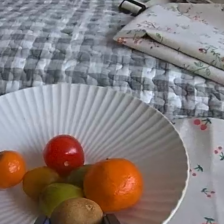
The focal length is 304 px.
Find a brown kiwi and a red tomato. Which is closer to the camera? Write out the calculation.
Brown kiwi: at (77, 220), depth ~ 12.9 cm
Red tomato: at (63, 153), depth ~ 24.9 cm
Depths: 12.9 < 24.9
Answer: brown kiwi
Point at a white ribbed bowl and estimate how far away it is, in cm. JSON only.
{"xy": [36, 111], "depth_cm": 30.9}
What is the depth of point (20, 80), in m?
0.343
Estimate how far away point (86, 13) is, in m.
0.483
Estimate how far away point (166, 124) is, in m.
0.263
